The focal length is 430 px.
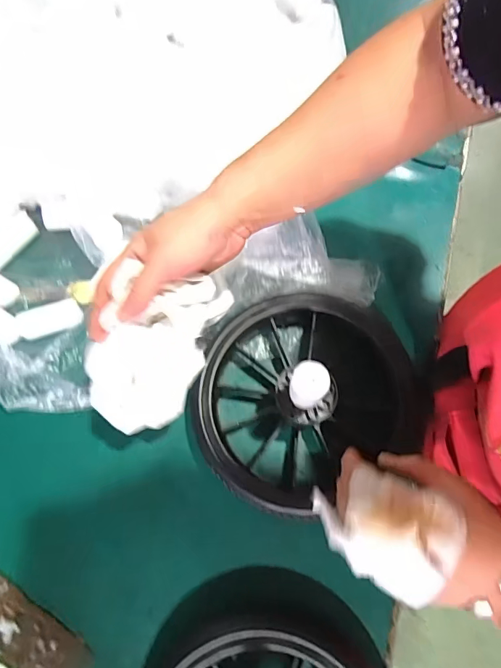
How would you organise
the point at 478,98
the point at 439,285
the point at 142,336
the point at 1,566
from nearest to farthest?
the point at 478,98, the point at 142,336, the point at 1,566, the point at 439,285

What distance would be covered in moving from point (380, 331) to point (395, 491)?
0.197 metres

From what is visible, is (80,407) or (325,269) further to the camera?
(80,407)

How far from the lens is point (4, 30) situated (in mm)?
578

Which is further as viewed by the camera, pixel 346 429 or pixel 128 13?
pixel 128 13

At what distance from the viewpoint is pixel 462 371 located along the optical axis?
15.41 inches

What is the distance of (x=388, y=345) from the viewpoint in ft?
1.484

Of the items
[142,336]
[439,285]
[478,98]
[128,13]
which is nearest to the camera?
[478,98]

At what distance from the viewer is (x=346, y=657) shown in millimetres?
376

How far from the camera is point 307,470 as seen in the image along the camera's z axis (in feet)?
1.473

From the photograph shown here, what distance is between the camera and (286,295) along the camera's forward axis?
1.573 feet

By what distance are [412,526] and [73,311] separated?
412 mm

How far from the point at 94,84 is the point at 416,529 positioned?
28.40 inches

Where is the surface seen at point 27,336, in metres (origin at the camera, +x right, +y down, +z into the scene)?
(-0.256, 0.003, 0.498)

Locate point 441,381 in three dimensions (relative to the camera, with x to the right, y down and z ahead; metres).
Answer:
(0.184, 0.046, 0.415)

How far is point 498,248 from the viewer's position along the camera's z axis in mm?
1234

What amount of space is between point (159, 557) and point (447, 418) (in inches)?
12.36

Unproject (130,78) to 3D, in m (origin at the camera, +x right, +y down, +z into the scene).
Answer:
(-0.181, -0.387, 0.661)

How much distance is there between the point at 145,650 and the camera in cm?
40.9

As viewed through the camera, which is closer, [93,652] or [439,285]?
[93,652]

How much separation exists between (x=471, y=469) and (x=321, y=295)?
21.8cm

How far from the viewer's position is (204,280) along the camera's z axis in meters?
0.375

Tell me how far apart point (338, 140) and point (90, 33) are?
19.64 inches
